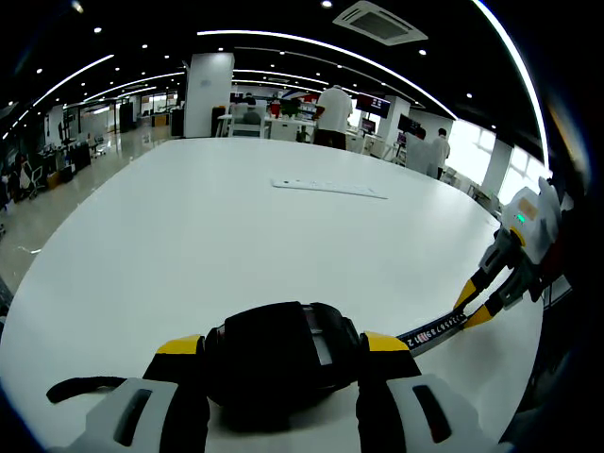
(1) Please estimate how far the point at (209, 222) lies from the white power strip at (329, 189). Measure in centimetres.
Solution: Looks like 28.0 centimetres.
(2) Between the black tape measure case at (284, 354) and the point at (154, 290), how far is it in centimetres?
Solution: About 16.3 centimetres, straight-line.
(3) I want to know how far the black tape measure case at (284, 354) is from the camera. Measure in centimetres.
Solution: Approximately 6.7 centimetres.
